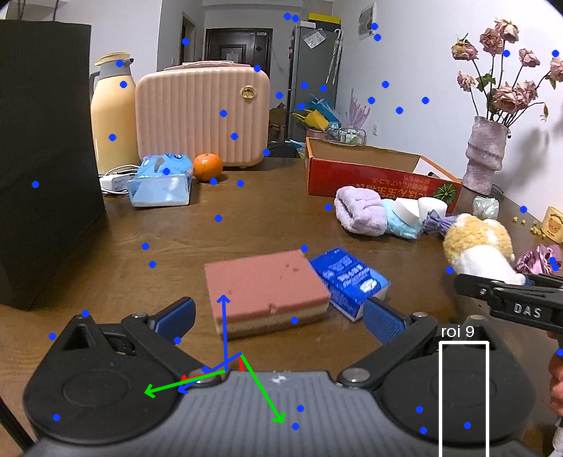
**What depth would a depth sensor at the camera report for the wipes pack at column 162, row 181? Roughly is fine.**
38 centimeters.

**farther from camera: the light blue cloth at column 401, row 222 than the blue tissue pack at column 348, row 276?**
Yes.

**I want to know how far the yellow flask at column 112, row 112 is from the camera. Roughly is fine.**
47 centimeters.

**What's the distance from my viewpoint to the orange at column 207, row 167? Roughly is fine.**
49 centimeters.

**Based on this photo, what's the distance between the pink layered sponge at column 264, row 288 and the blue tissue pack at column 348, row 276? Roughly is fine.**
9 centimeters.

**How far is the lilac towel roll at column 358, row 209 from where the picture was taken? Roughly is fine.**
34 centimeters.

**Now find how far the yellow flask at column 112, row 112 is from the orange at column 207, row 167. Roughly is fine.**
29 centimeters.

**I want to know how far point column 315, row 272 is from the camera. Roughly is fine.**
26 centimeters.

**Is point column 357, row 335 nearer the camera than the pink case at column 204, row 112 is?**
Yes.

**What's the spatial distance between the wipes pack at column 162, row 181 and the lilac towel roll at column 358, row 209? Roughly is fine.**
30 centimeters.

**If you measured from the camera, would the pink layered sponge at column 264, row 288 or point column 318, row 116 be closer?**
The pink layered sponge at column 264, row 288.

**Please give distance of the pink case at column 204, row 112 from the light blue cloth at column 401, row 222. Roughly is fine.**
44 centimeters.

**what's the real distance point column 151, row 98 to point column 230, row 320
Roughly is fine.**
51 centimeters.

